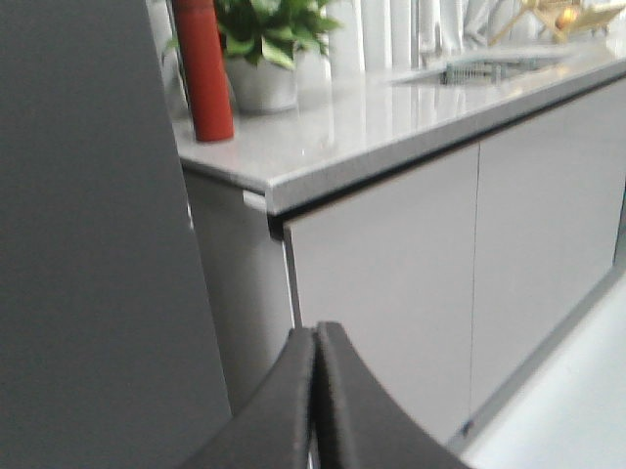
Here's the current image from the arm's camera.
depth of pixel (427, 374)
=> 1.03 m
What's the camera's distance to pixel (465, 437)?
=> 1.28 m
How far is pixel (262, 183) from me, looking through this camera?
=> 0.64 m
